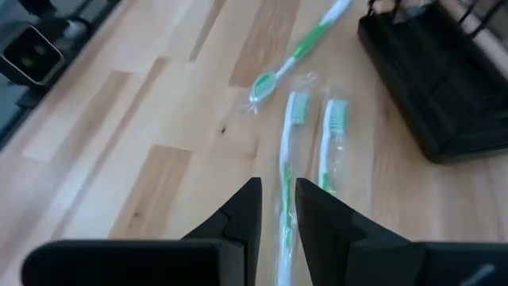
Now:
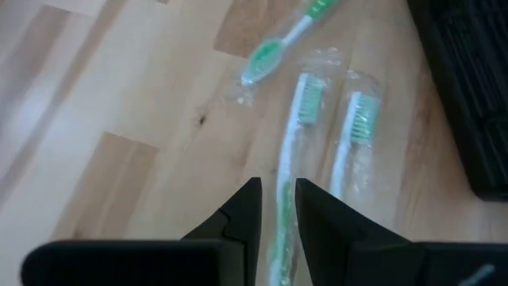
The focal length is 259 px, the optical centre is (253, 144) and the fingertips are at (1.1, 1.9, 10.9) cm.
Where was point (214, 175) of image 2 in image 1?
[233, 167]
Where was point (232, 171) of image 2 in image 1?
[246, 163]
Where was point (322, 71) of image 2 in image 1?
[306, 89]
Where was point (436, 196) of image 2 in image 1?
[401, 167]
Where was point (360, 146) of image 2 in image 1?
[338, 134]
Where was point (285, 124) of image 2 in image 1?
[282, 126]
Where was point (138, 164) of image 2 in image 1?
[178, 163]
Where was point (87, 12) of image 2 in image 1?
[141, 72]
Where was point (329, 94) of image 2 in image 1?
[312, 104]
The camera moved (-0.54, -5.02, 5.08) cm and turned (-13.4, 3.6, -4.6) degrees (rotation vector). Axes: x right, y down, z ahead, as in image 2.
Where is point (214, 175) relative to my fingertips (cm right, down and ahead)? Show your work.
In image 1: (233, 167)
Lens distortion: small
With the camera's turn undone = (233, 167) rotated by (13.4, -3.6, 4.6) degrees = (217, 104)
Disparity in y = 104 − 175 = -71 px
Pixels from centre = 104 − 144 = -40 px
Depth = (focal length × move down − pixels from centre × move ahead) ÷ disparity = (259 × (-5.02) − (-40) × 5.08) ÷ (-71) = (-1300.18 − (-203.2)) ÷ (-71) = -1096.98 ÷ (-71) = 15.5 cm
Right of the camera = (x − centre x) × depth ÷ focal length = (214 − 253) × 15.5 ÷ 259 = -2.3 cm
Down from the camera = (y − centre y) × depth ÷ focal length = (175 − 144) × 15.5 ÷ 259 = 1.9 cm
Offset = (right, down, depth) − fingertips = (-2.3, 1.9, 15.5) − (1.1, 1.9, 10.9) = (-3.4, 0.0, 4.6) cm
Would closing now pinch that exact spot? no
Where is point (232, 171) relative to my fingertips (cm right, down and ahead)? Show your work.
In image 1: (246, 163)
Lens distortion: small
With the camera's turn undone = (246, 163) rotated by (13.4, -3.6, 4.6) degrees = (230, 101)
Disparity in y = 101 − 171 = -70 px
Pixels from centre = 101 − 144 = -43 px
Depth = (focal length × move down − pixels from centre × move ahead) ÷ disparity = (259 × (-5.02) − (-43) × 5.08) ÷ (-70) = (-1300.18 − (-218.44)) ÷ (-70) = -1081.74 ÷ (-70) = 15.5 cm
Right of the camera = (x − centre x) × depth ÷ focal length = (232 − 253) × 15.5 ÷ 259 = -1.3 cm
Down from the camera = (y − centre y) × depth ÷ focal length = (171 − 144) × 15.5 ÷ 259 = 1.6 cm
Offset = (right, down, depth) − fingertips = (-1.3, 1.6, 15.5) − (1.1, 1.9, 10.9) = (-2.4, -0.3, 4.6) cm
Would closing now pinch that exact spot? no
